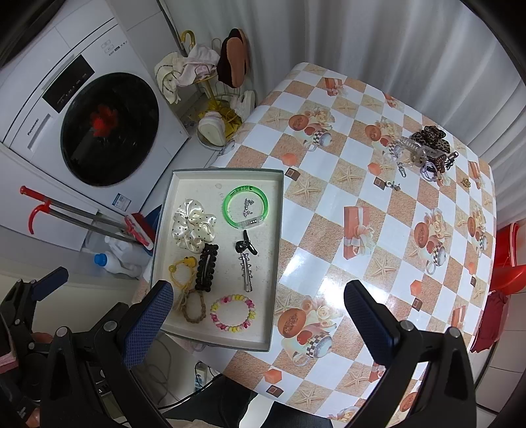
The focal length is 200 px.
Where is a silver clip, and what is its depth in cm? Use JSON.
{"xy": [246, 270], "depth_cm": 32.0}
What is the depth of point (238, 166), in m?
0.38
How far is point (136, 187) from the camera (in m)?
0.90
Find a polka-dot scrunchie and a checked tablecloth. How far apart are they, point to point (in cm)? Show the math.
Polka-dot scrunchie: at (194, 224), depth: about 32.4 cm
Checked tablecloth: at (362, 214), depth: about 33.3 cm
Offset in the image plane: about 29.5 cm
Depth offset = 33.3 - 32.4 = 0.9 cm
Distance = sqrt(offset in the image plane^2 + depth offset^2) = sqrt(29.5^2 + 0.9^2) = 29.5 cm
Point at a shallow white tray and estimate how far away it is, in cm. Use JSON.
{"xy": [278, 230], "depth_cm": 32.4}
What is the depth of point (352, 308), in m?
0.10
